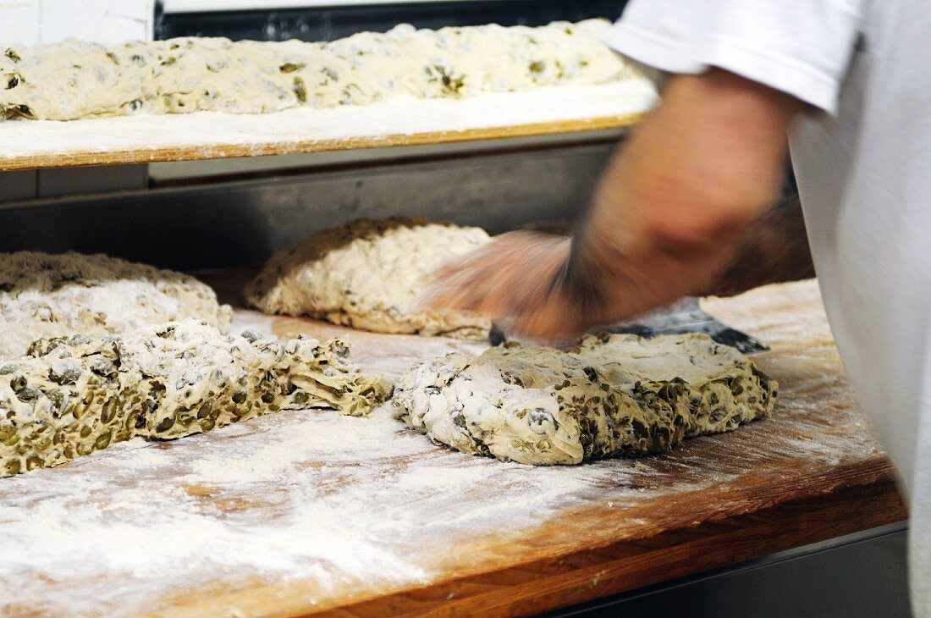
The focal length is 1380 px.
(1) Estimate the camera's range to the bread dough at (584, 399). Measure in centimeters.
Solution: From the lens, the bread dough at (584, 399) is about 106.1 cm away.
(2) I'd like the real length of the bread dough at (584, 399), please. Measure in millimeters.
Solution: The maximum extent of the bread dough at (584, 399) is roughly 300 mm.
